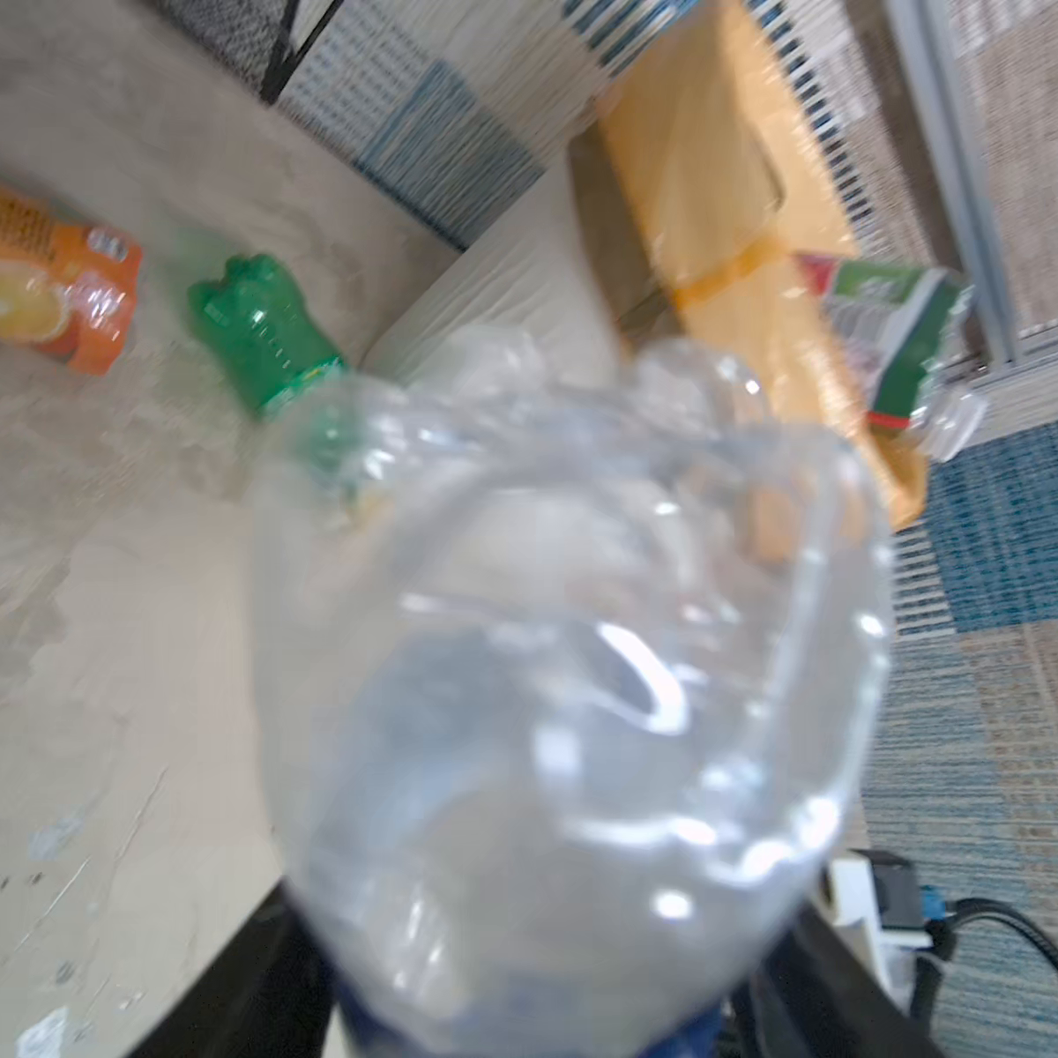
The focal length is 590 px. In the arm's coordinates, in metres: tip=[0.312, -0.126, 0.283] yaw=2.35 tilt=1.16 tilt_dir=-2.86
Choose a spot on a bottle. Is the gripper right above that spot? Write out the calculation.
Bottle: at (256, 324)
Going straight down, the gripper lands at: (63, 845)
Offset right in the image ≈ 0.006 m
Offset up in the image ≈ 0.244 m
Image right, in the arm's axes = (cos(yaw), sin(yaw)) = (cos(2.35), sin(2.35)) = (-0.703, 0.711)
Image up, in the arm's axes = (-sin(yaw), cos(yaw)) = (-0.711, -0.703)
Move = offset right * image right + offset up * image up = 0.006 * (-0.703, 0.711) + 0.244 * (-0.711, -0.703) = (-0.178, -0.167) m
Goal = tip + move = (0.312, -0.126) + (-0.178, -0.167) = (0.134, -0.293) m
Distance to move = sqrt((-0.178)^2 + (-0.167)^2) = 0.244 m
Lined up (within 0.02 m)? 0.244 >= 0.02, so no
